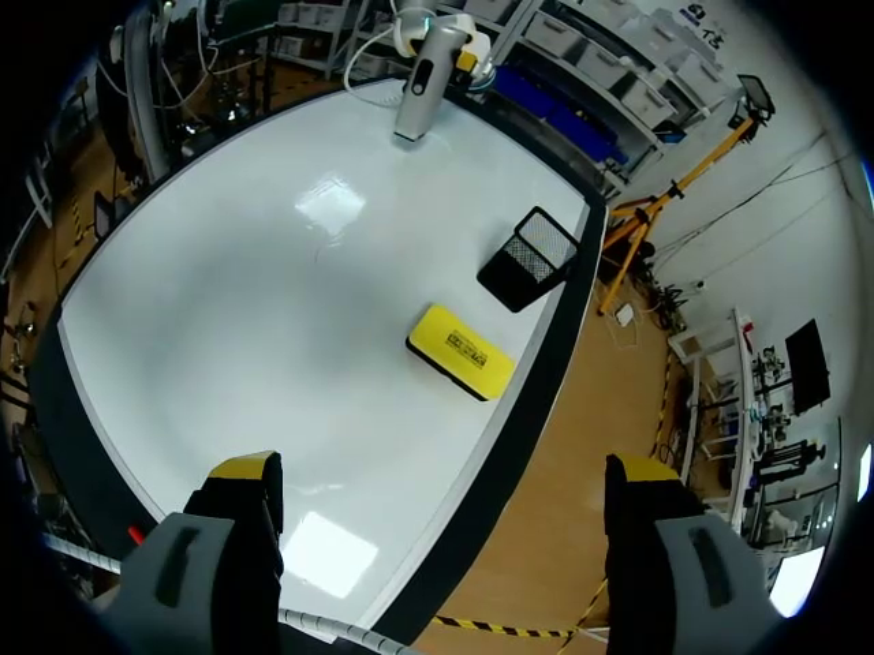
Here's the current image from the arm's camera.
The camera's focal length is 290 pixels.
Before I do anything, I need to know how wide the yellow eraser at (441, 340) is. Use centimetres.
Answer:
5.1 cm.
Measure longest side of the yellow eraser at (441, 340). Use centimetres.
Answer:
10.9 cm.
